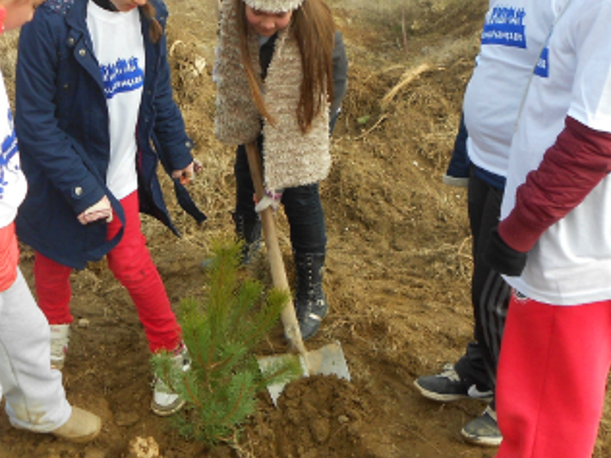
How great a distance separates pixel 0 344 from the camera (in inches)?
89.3

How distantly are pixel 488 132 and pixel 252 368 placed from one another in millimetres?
1123

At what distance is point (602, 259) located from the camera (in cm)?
178

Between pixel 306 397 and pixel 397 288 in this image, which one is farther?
pixel 397 288

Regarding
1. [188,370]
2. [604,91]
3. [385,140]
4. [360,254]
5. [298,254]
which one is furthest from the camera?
[385,140]

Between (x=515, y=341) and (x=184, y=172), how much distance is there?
1.44 meters

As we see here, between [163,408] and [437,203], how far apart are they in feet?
8.03

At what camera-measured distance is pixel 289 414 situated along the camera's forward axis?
283 cm

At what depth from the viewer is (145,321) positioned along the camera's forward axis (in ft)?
9.27

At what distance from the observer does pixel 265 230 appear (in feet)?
10.0

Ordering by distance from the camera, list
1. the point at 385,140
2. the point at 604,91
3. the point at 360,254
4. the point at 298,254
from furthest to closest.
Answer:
the point at 385,140 → the point at 360,254 → the point at 298,254 → the point at 604,91

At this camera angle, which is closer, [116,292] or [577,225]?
[577,225]

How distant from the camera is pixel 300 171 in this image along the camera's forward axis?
116 inches

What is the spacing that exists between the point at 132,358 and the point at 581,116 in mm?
2152

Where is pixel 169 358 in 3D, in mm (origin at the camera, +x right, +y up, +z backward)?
(-442, -416, -2461)

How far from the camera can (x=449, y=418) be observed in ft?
9.45

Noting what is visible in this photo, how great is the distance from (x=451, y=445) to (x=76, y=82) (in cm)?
176

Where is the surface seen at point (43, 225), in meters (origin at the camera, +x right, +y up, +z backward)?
(-0.89, 0.01, -2.53)

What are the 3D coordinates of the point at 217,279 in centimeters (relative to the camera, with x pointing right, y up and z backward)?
(-28, -16, -243)

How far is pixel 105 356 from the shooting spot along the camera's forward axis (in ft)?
10.3

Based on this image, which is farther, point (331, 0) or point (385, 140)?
point (331, 0)

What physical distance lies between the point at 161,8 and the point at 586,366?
173 cm

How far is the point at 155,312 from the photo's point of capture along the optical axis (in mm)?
2791
